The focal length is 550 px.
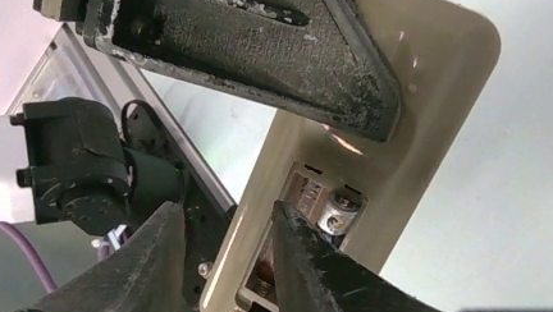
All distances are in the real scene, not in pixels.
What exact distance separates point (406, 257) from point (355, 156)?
0.225 metres

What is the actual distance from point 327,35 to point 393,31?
0.017 meters

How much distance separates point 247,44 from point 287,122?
2.6 centimetres

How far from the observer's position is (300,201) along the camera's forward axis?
0.163 metres

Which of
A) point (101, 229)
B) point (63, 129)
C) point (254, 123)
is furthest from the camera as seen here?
point (254, 123)

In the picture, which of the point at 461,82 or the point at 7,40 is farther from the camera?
the point at 7,40

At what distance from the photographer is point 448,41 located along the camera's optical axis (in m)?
0.140

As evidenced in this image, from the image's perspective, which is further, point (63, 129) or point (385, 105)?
point (63, 129)

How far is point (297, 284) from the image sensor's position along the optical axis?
0.294 feet

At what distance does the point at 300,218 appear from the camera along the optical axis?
0.127 metres

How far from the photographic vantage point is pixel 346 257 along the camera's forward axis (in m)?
0.102

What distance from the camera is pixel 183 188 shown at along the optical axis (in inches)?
18.02

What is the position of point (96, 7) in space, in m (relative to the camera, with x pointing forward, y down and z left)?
(0.143, -0.040, 0.048)

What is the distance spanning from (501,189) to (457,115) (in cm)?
21.0

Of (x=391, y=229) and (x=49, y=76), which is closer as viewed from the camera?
(x=391, y=229)

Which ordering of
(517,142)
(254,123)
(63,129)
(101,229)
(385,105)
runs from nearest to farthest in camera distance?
(385,105) < (517,142) < (63,129) < (101,229) < (254,123)

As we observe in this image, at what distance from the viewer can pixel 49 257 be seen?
56.9 cm

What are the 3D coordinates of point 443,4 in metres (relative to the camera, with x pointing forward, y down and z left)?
(0.142, -0.038, -0.042)

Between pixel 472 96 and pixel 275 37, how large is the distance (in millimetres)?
53

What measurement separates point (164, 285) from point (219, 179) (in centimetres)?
37.3

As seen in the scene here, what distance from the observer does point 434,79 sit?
14.2 centimetres

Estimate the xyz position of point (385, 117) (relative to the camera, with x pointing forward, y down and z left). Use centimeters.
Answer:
(14.1, -1.0, -2.7)

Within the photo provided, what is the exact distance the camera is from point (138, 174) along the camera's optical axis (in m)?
0.419
